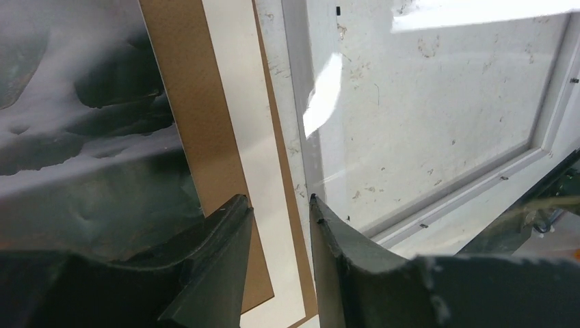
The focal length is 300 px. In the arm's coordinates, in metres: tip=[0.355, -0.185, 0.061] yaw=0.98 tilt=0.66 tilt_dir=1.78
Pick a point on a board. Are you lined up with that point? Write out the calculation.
Board: pixel (181, 123)
Where the gripper would land, going straight down: (243, 165)
Offset right in the picture ≈ -0.034 m
Offset up in the picture ≈ 0.033 m
Picture right, in the arm's axes = (cos(yaw), sin(yaw)) = (cos(0.98), sin(0.98)) = (0.557, 0.830)
Picture up, in the arm's axes = (-sin(yaw), cos(yaw)) = (-0.830, 0.557)
Move = offset right × picture right + offset up × picture up = -0.034 × (0.557, 0.830) + 0.033 × (-0.830, 0.557) = (-0.046, -0.010) m
New position = tip + move = (0.355, -0.185) + (-0.046, -0.010) = (0.309, -0.195) m
Distance to move = √((-0.046)² + (-0.010)²) = 0.047 m
Lined up (within 0.02 m)? 0.047 ≥ 0.02, so no
